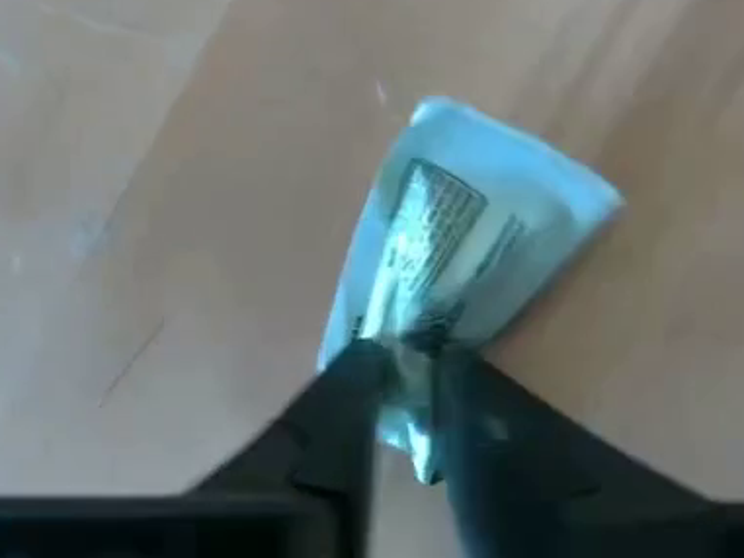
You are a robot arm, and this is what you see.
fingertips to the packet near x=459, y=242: 2.8 centimeters
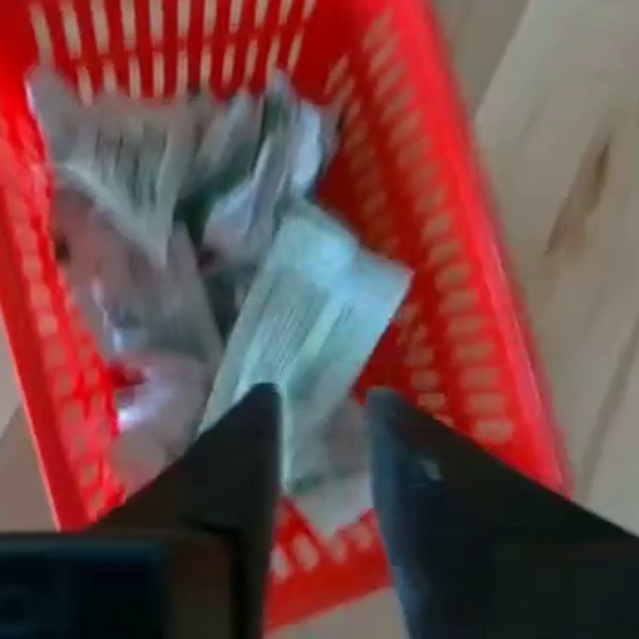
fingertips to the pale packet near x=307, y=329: 4.3 centimeters
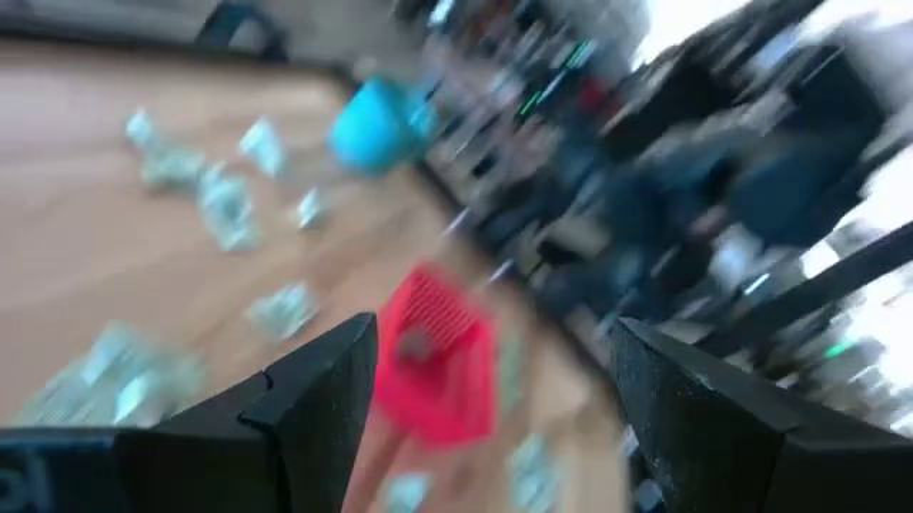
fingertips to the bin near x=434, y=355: 36.4 centimeters
